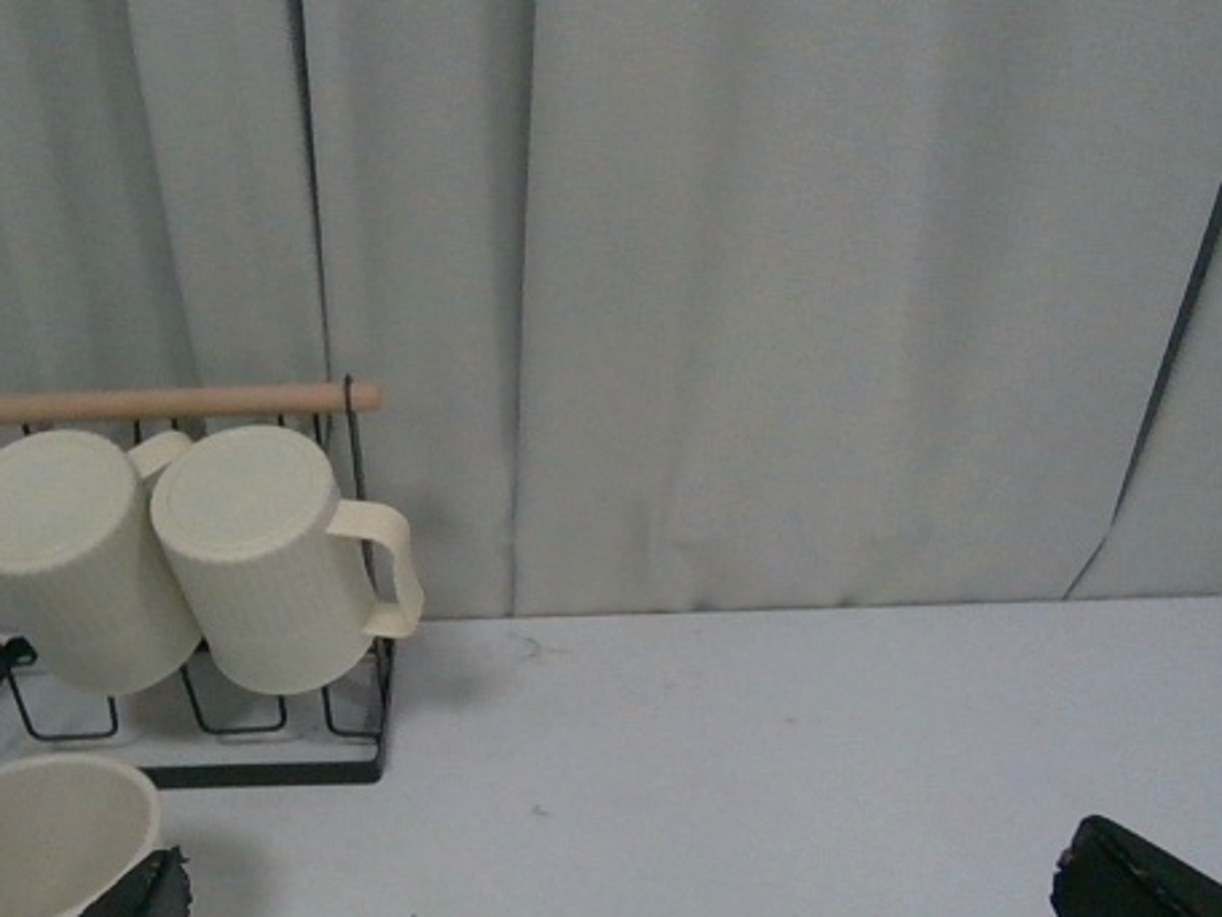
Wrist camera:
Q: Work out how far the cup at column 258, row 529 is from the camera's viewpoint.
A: 0.414 m
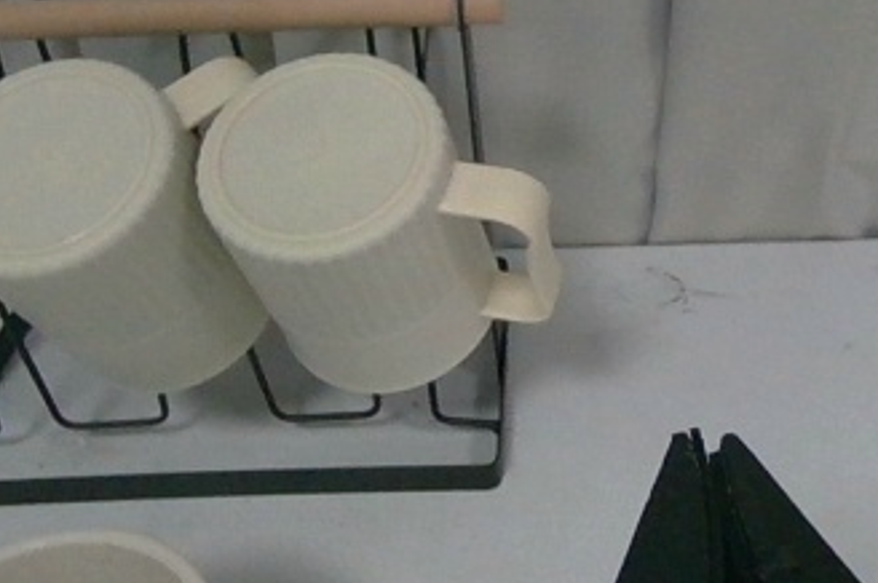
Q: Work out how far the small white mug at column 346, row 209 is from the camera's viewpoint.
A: 0.301 m
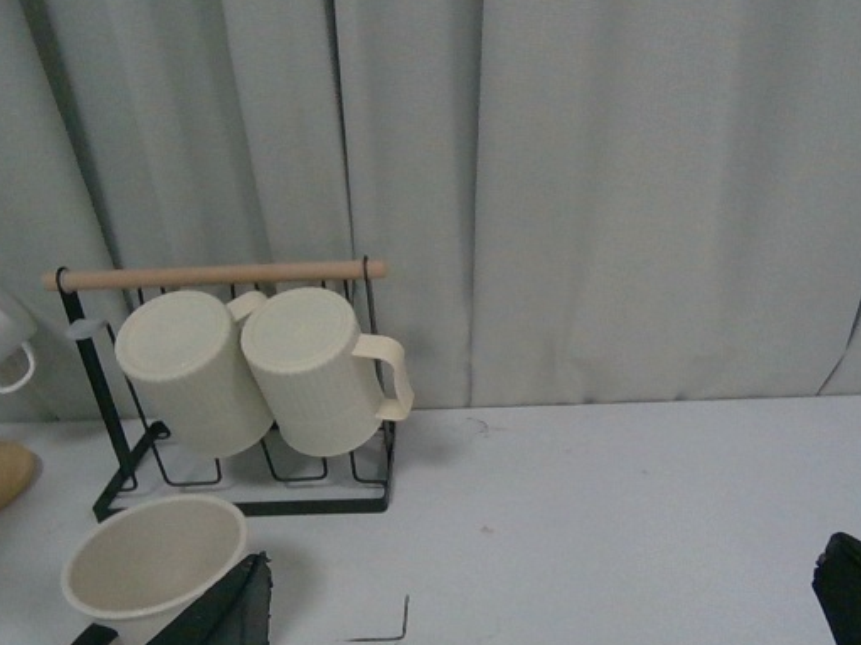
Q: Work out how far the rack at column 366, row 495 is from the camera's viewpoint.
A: 0.522 m
